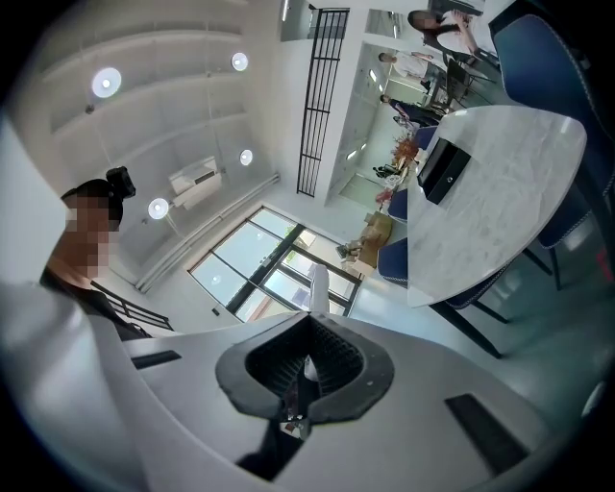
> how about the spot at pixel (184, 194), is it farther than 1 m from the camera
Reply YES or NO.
YES.
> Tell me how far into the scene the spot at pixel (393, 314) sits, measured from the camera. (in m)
2.28
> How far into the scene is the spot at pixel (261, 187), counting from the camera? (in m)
4.99
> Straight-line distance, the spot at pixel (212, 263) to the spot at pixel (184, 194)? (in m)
2.02
